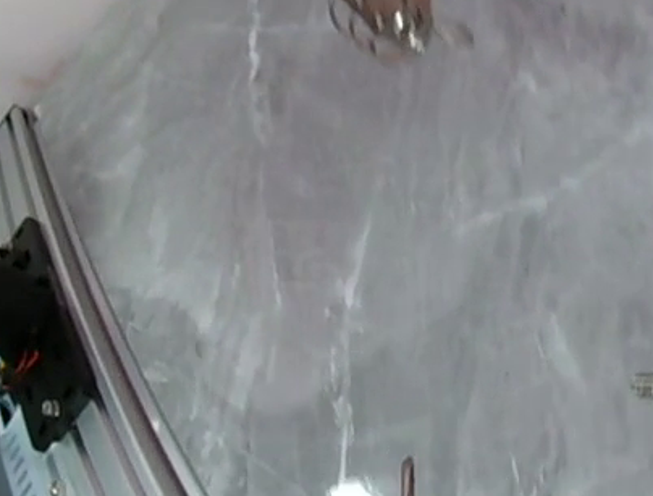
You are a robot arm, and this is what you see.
camera to the point at x=228, y=107 distance pls
Measure in metres. Use a full sentence. -> The range from the camera to the point at x=228, y=107 is 0.418 m.
Let me know whether the point at x=341, y=479 is farther from the camera than 0.1 m. -> yes
Report the depth value at the point at x=36, y=401. Measure in metres. Use a full sentence. -> Seen from the camera, the point at x=36, y=401 lies at a depth of 0.405 m.
Give the 3D distance separating the point at x=610, y=50 and the point at x=508, y=128. Measure in metres. Use a full sentence. -> A string stretched from the point at x=610, y=50 to the point at x=508, y=128 would measure 0.058 m.
The point at x=170, y=243 vs the point at x=508, y=128: is the first one farther from the camera? -> yes
Would you say the point at x=548, y=385 is behind the point at x=610, y=50, depth-wise, from the camera's view? -> no
